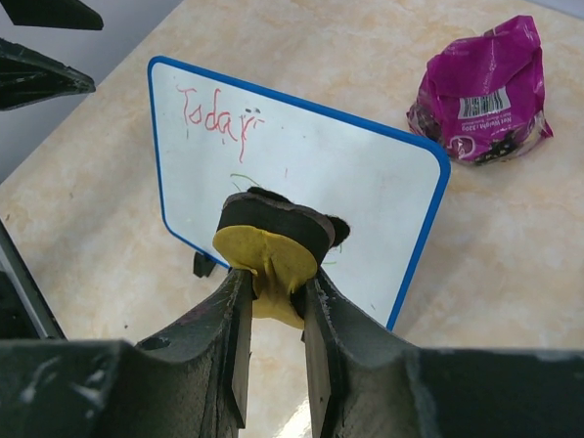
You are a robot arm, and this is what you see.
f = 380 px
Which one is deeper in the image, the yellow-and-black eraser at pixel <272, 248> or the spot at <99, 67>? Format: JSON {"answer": "spot at <99, 67>"}
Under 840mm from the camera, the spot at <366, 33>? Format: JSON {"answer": true}
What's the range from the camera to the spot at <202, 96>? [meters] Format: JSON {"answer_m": 0.344}
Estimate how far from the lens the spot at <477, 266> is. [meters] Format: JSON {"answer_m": 0.378}
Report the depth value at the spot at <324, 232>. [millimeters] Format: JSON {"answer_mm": 119}
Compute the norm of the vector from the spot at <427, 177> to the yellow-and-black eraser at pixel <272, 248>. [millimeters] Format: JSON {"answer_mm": 171}
